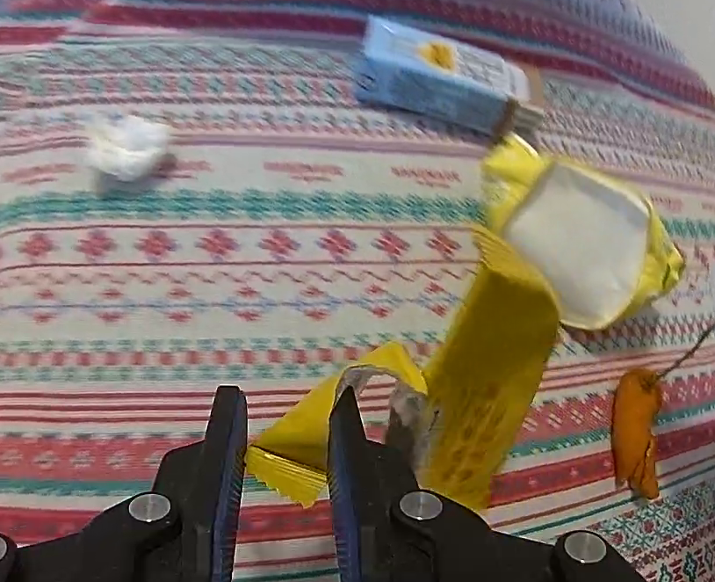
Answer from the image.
Between the spot at pixel x=627, y=218 and the spot at pixel x=52, y=336, the greater distance from the camera belongs to the spot at pixel x=627, y=218.
Taking depth into account, the spot at pixel x=705, y=251 and the spot at pixel x=52, y=336 are 15.5 inches apart.
The camera is separated from the spot at pixel x=705, y=251 by 12.8 inches.
The distance between the lens and the spot at pixel x=602, y=512 is 8.3 inches.
The camera sees the spot at pixel x=187, y=334 at a depth of 8.0 inches.
The camera is separated from the spot at pixel x=143, y=252 by 8.5 inches.
The spot at pixel x=568, y=474 has a depth from the camera of 8.4 inches.
